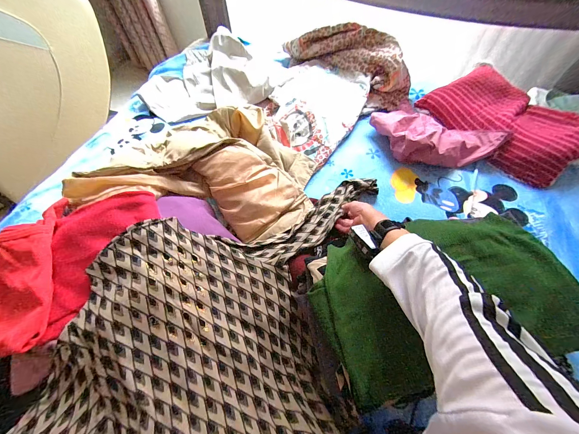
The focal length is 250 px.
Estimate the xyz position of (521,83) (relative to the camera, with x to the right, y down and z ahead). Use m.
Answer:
(0.997, -0.572, 1.090)

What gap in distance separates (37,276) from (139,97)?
72.4 cm

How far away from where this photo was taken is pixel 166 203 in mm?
610

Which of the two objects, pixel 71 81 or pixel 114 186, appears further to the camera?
pixel 71 81

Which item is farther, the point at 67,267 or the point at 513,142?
the point at 513,142

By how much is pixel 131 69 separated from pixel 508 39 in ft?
6.989

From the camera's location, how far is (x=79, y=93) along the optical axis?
1113mm

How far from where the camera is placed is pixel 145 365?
1.478 ft

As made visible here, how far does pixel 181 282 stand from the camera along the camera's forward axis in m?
0.519

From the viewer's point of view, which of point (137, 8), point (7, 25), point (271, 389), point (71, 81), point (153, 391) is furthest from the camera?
point (137, 8)

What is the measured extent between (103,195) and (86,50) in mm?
931

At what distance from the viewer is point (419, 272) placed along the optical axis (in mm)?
367

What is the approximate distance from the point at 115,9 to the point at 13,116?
1.046 metres

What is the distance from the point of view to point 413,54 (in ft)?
3.961

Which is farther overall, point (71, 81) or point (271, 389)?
point (71, 81)

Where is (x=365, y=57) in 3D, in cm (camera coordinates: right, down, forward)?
(26.6, -55.7, 88.5)

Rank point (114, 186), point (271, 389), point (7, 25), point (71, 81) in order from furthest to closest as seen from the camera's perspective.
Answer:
point (71, 81)
point (7, 25)
point (114, 186)
point (271, 389)

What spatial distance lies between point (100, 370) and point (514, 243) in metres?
0.801

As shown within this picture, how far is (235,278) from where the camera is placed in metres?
0.567

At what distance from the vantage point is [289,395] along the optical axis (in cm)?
47.9

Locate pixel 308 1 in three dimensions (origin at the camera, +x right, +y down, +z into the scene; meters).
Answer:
(0.098, -1.138, 1.337)

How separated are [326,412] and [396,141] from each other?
2.311 feet

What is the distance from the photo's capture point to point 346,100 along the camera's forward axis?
0.859 m
